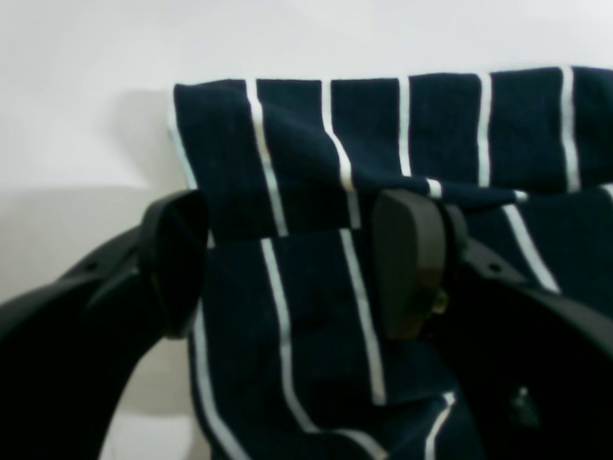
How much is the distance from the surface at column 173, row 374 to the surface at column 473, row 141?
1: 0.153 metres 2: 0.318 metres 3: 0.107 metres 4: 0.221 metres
1

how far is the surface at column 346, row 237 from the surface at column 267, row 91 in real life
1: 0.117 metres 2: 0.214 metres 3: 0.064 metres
3

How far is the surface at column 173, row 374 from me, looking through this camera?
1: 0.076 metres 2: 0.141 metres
2

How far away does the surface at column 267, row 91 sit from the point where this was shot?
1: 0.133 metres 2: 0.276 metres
1

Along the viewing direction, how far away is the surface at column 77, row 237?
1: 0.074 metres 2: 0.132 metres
2

